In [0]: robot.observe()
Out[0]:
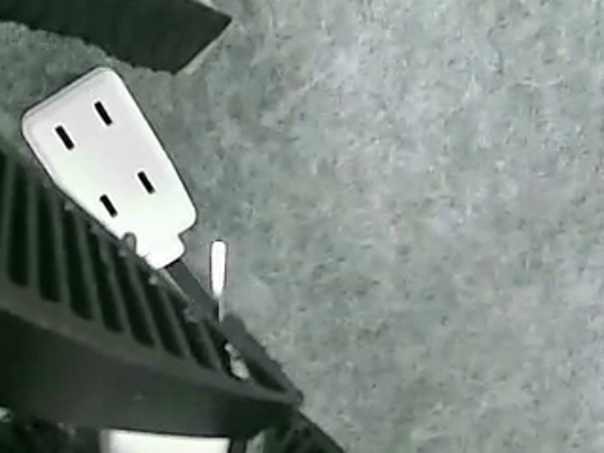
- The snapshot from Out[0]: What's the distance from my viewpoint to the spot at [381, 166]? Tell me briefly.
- Somewhere near 27.7 centimetres.
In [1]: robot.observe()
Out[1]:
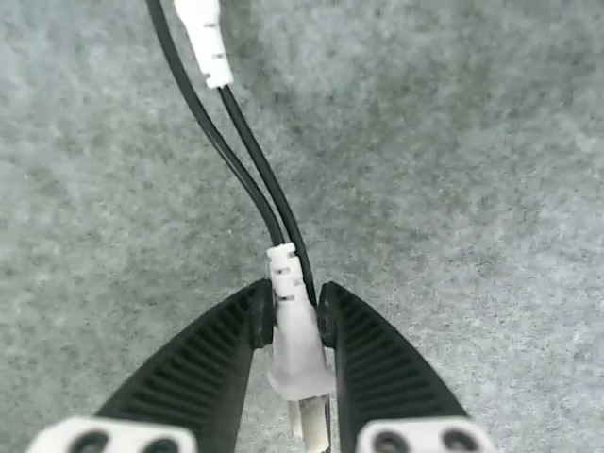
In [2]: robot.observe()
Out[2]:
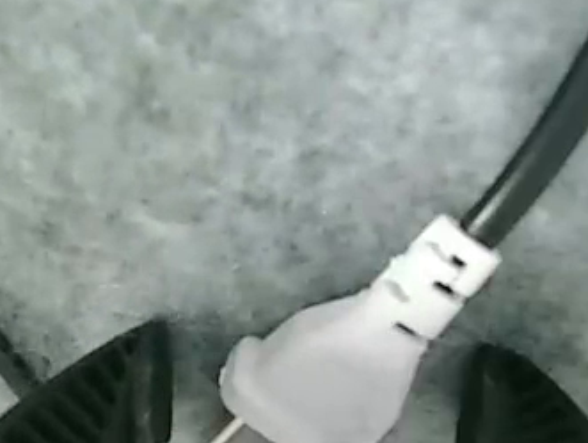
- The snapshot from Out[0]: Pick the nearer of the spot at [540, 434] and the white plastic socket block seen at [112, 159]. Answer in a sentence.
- The nearer one is the white plastic socket block seen at [112, 159].
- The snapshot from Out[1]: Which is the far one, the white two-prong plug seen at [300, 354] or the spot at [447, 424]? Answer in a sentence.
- The white two-prong plug seen at [300, 354] is the more distant one.
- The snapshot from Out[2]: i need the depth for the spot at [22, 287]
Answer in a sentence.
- The depth is 12.3 centimetres.
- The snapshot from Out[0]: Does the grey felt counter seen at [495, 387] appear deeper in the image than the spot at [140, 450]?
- Yes.
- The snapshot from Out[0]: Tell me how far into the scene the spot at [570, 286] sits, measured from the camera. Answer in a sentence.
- The depth is 30.9 centimetres.
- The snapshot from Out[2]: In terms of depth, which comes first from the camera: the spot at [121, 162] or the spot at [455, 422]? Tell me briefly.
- Should be the spot at [121, 162].
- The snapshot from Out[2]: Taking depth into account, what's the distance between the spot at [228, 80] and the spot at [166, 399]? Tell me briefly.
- 5.1 centimetres
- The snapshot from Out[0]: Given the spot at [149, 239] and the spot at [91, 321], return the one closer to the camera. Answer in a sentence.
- The spot at [91, 321] is closest.
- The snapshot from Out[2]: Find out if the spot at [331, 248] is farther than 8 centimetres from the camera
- Yes.
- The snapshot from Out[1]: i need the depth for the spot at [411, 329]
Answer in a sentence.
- The spot at [411, 329] sits about 16.7 centimetres away.
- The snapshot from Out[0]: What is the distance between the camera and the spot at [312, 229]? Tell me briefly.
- Looks like 27.3 centimetres.
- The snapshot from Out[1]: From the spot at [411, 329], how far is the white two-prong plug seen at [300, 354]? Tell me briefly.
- Somewhere around 6.1 centimetres.
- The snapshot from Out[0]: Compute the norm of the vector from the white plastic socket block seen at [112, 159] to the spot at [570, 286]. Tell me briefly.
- Roughly 16.9 centimetres.
